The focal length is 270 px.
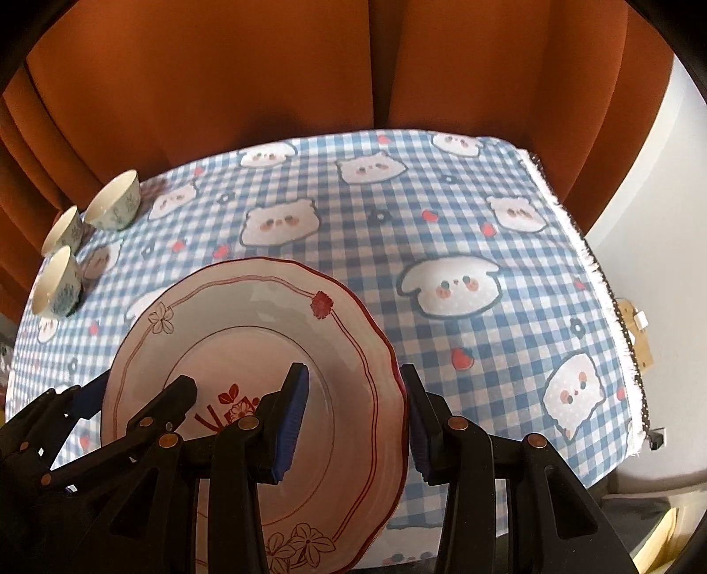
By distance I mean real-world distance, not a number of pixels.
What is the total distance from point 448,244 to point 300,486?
0.289 metres

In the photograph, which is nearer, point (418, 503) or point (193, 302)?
point (193, 302)

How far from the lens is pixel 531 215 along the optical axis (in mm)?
335

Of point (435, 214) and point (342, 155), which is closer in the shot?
point (435, 214)

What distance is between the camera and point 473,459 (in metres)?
0.062

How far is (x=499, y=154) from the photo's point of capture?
40.3cm

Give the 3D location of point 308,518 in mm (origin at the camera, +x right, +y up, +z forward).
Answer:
(-20, -101, 98)

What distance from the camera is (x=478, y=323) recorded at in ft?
0.840

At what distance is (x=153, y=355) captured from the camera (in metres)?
0.137

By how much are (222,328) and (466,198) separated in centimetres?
35.4

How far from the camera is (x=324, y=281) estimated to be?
5.35 inches

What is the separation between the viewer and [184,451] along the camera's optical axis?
0.066 m

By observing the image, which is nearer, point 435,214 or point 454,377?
point 454,377

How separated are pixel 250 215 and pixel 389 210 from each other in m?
0.186

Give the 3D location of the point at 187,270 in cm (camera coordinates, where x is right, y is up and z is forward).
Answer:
(-20.6, 4.1, 29.9)

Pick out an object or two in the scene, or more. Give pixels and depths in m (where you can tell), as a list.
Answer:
- cardboard box (636,327)
- orange curtain (309,88): 0.338 m
- bowls (115,203)

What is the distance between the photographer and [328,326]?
0.128m

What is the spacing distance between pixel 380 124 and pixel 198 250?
38.9cm
